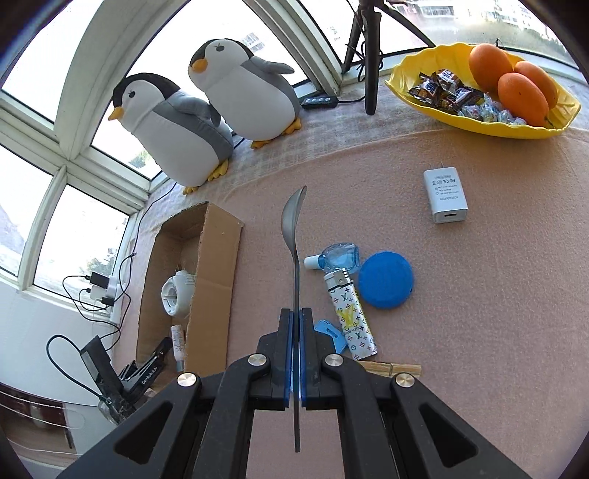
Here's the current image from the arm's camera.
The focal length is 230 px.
<question>If you crop this photo from the bottom edge upward, is the patterned lighter the last of the two to be cut away, compared with the white AC adapter?</question>
<answer>no</answer>
<question>Someone behind the camera is looking at the white AC adapter. Which way should they turn their head to see the patterned lighter, right or left?</question>
<answer>left</answer>
<question>If every pixel's x is replaced by the image width minus x, which side of the patterned lighter does the white AC adapter land on, right or left?</question>
<answer>left</answer>
<question>If this photo were flipped left to right, which half would the blue round lid appear in, right or left?</question>
<answer>left</answer>
